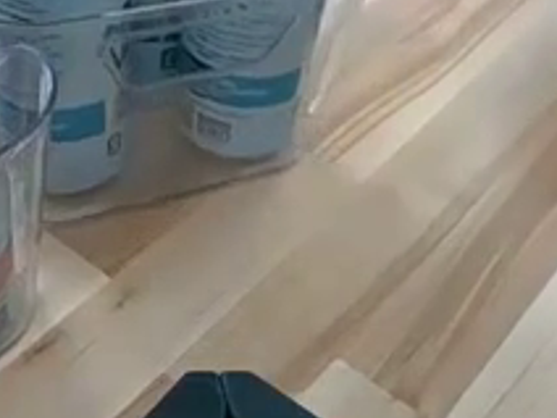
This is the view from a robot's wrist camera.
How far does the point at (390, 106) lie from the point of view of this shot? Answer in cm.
approximately 43.9 centimeters
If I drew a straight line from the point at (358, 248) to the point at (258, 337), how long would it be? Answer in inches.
approximately 2.6 inches
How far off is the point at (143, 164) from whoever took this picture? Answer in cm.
approximately 36.3 centimeters
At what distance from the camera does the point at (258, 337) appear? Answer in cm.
approximately 32.9 centimeters
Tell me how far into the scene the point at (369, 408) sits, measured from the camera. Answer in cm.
approximately 31.4 centimeters
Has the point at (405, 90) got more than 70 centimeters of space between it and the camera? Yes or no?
no
